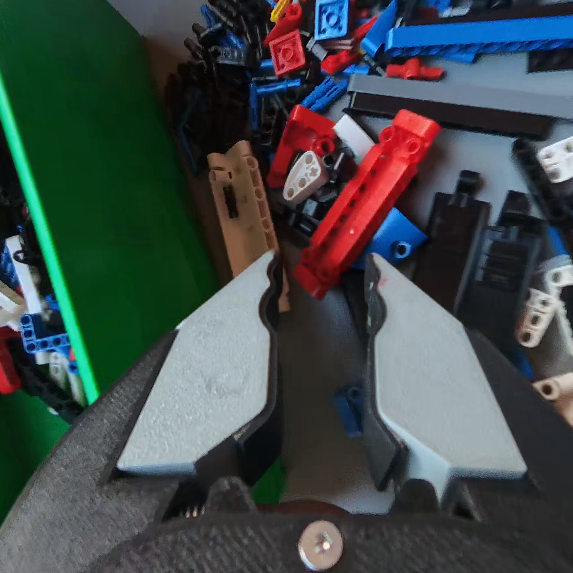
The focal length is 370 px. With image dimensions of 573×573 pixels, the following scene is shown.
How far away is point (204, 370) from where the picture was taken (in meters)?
0.08

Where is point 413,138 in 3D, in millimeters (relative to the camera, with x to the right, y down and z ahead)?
(53, -60, 145)

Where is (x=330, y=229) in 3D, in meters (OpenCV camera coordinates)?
(0.022, -0.026, 0.167)

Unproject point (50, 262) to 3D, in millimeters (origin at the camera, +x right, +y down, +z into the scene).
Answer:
(-62, -6, 107)

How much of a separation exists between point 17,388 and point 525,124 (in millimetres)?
303

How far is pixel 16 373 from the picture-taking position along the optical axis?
23.9 cm

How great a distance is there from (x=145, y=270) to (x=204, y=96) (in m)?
0.11

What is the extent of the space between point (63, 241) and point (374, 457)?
100 millimetres

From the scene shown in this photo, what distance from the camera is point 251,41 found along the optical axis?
189 mm

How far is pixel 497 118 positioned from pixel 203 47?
0.15 meters

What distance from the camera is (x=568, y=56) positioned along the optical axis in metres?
0.14

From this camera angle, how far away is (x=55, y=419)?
253 millimetres

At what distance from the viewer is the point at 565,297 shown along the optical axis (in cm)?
13.5

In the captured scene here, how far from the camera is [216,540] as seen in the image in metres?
0.05

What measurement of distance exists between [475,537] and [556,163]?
0.492 ft

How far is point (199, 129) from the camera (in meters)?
0.20

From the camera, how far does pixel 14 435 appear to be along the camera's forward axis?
26.1cm
